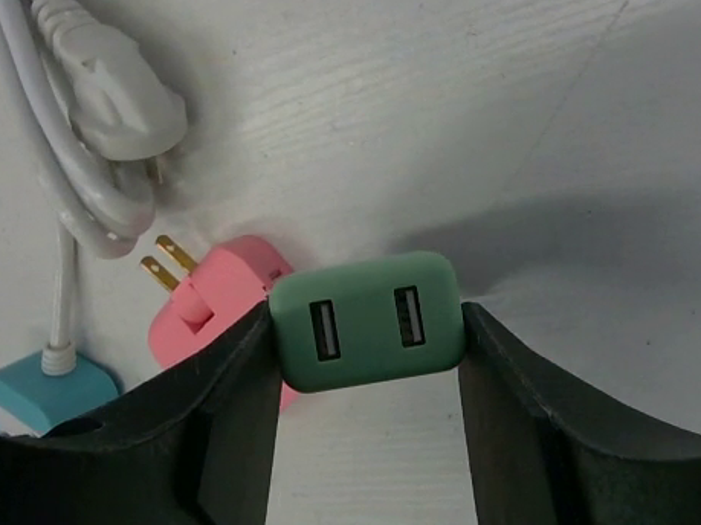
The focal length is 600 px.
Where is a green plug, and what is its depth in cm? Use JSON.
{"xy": [365, 322], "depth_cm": 13.1}
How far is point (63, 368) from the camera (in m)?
0.253
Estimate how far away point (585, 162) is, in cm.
15.2
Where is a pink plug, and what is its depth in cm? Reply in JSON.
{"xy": [220, 304], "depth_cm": 19.7}
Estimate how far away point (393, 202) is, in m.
0.178
